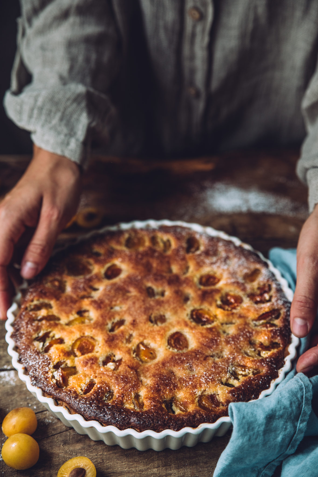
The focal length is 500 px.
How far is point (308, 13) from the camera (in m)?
0.670
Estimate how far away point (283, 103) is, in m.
0.773
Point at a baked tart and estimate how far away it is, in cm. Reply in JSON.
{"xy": [152, 328], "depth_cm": 49.5}
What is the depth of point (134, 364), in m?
0.467
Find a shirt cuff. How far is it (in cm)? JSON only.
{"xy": [63, 117], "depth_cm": 57.6}
